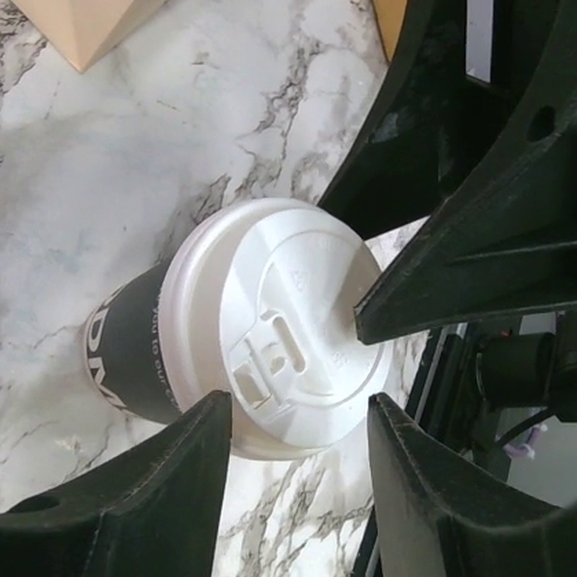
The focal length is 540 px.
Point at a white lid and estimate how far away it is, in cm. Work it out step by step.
Position in the image: (304, 377)
Edges: (287, 210), (318, 448)
Size in pixels = √((318 - 287)² + (448 - 210)²) = 240 px
Real size ≈ 7.8 cm
Distance = focal length · real size / size in pixels = 540 · 7.8 / 240 = 17.6 cm
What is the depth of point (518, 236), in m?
0.17
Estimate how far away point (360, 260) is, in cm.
19.6
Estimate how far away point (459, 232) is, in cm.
15.8
